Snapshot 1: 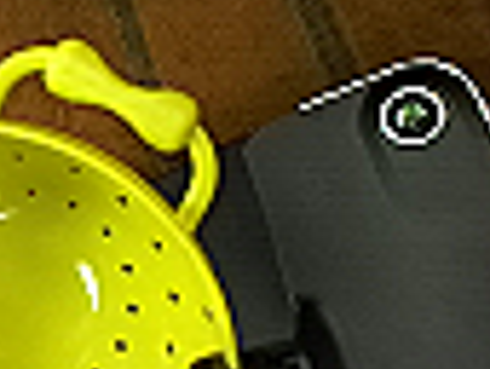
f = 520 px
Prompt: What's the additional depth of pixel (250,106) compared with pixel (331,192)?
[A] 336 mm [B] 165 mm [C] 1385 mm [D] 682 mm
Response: [A] 336 mm

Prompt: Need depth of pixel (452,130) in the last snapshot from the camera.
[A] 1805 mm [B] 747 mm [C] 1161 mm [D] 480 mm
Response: [D] 480 mm

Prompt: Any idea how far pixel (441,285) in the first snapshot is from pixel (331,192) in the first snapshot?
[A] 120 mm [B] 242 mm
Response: [A] 120 mm

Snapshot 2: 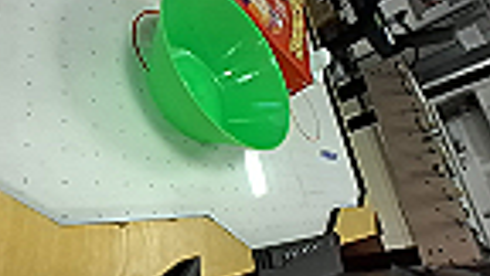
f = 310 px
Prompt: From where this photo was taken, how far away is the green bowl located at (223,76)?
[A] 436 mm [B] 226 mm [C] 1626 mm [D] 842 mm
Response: [A] 436 mm

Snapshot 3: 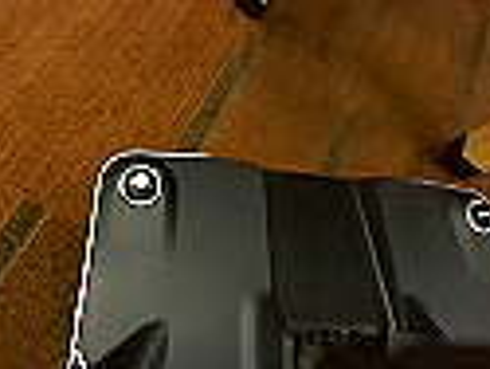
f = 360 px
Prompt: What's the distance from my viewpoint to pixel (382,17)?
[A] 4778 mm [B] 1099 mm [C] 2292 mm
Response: [B] 1099 mm

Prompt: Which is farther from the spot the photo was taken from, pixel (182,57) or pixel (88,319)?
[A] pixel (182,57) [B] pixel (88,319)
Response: [A] pixel (182,57)

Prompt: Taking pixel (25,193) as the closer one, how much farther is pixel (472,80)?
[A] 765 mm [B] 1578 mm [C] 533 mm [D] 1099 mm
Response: [C] 533 mm

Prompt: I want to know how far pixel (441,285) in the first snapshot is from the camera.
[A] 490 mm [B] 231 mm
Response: [A] 490 mm

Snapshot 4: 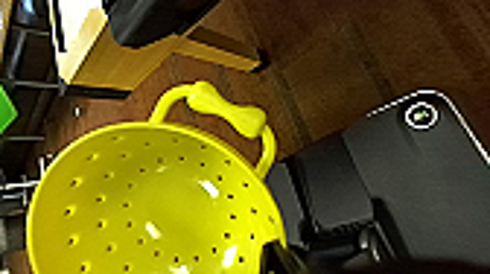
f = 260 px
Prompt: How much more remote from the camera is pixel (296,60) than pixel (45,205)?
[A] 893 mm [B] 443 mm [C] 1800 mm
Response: [A] 893 mm

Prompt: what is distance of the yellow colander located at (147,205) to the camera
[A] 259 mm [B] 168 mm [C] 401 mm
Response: [B] 168 mm

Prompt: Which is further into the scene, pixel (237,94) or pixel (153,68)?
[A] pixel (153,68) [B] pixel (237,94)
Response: [B] pixel (237,94)

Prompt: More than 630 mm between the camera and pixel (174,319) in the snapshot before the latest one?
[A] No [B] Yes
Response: [A] No

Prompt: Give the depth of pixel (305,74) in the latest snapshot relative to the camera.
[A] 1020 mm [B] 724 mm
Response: [A] 1020 mm

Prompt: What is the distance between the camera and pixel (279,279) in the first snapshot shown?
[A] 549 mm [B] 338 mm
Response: [A] 549 mm

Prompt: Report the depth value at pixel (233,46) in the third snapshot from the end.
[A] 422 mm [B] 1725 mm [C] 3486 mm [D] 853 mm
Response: [A] 422 mm

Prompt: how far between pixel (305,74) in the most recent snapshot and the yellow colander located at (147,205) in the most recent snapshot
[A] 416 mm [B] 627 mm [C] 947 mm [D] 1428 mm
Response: [C] 947 mm

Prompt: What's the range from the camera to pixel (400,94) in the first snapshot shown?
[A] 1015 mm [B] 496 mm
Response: [B] 496 mm

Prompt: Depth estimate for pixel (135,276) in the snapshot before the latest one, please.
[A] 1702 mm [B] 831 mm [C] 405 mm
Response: [C] 405 mm

